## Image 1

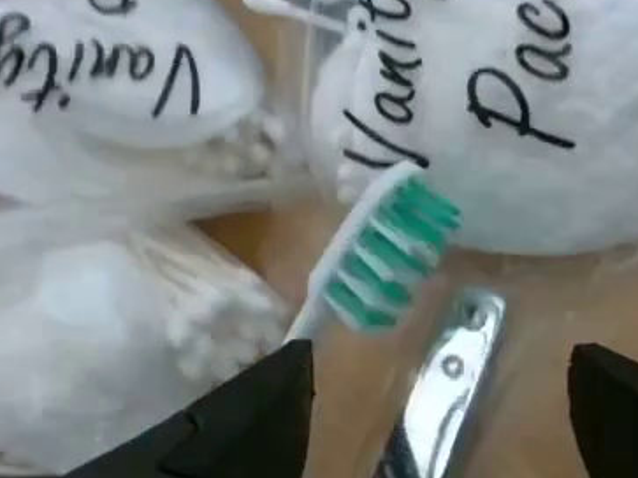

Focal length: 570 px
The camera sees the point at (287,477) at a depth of 9 centimetres.
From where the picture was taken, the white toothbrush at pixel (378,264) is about 10 centimetres away.
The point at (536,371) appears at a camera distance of 11 centimetres.
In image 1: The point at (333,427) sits 12 centimetres from the camera.
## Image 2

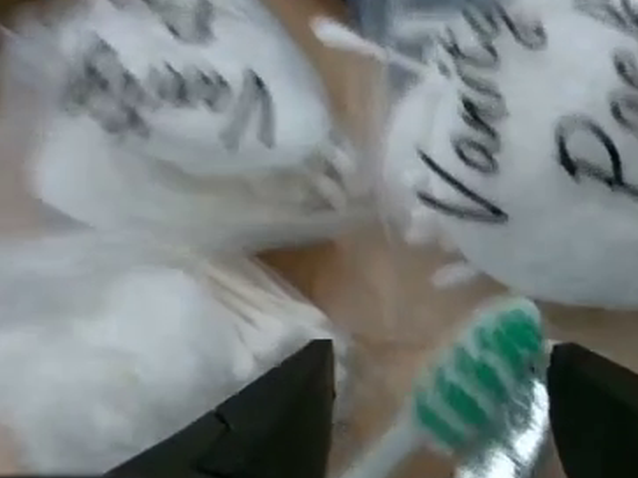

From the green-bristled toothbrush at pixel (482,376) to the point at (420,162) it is 4 centimetres.
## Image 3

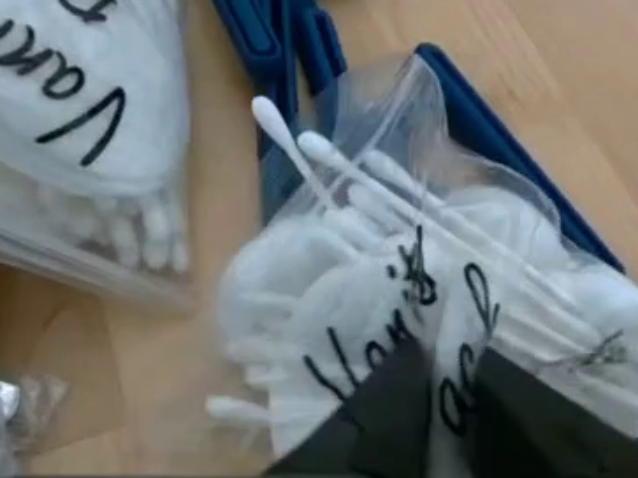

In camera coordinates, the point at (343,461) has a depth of 6 centimetres.
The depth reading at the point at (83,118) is 12 centimetres.
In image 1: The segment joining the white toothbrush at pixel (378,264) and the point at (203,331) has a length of 5 centimetres.
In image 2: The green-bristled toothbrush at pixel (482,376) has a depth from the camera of 11 centimetres.
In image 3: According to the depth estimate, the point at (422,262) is 11 centimetres from the camera.
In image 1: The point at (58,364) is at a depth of 12 centimetres.
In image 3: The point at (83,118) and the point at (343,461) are 9 centimetres apart.
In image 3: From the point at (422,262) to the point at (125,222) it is 6 centimetres.
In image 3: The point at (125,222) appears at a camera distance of 12 centimetres.
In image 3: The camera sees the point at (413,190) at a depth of 12 centimetres.
